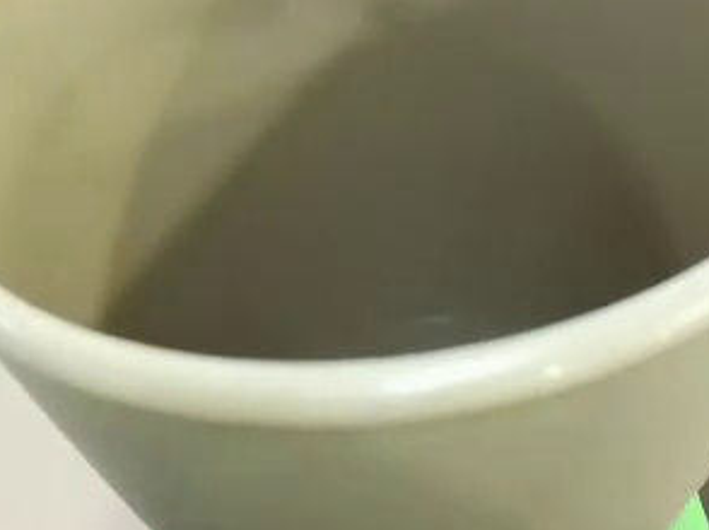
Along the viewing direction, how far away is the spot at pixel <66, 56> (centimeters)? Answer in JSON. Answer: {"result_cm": 9.6}
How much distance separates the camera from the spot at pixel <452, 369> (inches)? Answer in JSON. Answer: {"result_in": 2.0}
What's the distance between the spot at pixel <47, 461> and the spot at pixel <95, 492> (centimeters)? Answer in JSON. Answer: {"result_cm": 3.4}
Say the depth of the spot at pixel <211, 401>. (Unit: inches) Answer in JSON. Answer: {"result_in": 2.0}
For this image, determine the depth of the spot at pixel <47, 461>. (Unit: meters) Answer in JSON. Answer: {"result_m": 0.425}
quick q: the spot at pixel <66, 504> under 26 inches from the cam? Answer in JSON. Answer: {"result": true}
